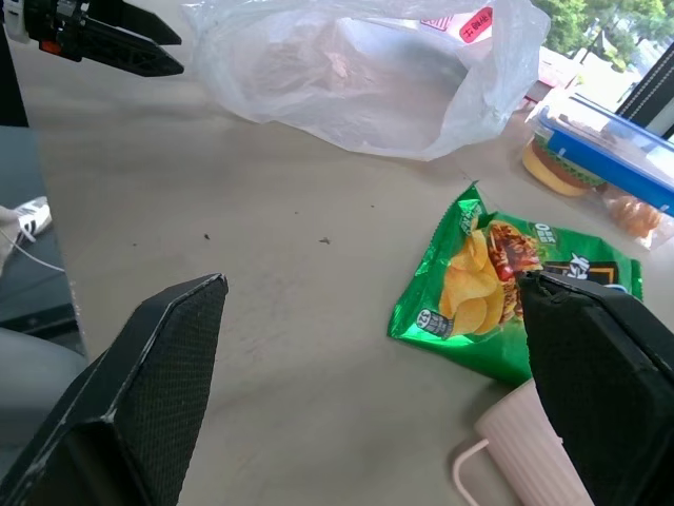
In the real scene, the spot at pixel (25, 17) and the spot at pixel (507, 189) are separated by 44.1 centimeters, point to point.
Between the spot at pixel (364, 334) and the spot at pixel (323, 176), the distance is 16.2 centimeters.
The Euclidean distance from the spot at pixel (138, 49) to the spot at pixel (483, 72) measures 28.4 centimeters.
